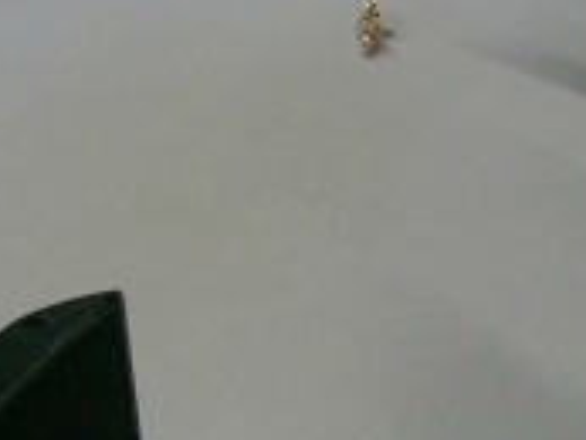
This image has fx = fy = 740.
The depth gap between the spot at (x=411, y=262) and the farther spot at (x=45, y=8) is 0.16m.
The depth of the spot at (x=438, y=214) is 0.18m.
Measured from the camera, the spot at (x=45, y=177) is 0.25m away.
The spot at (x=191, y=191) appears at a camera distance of 0.22m.
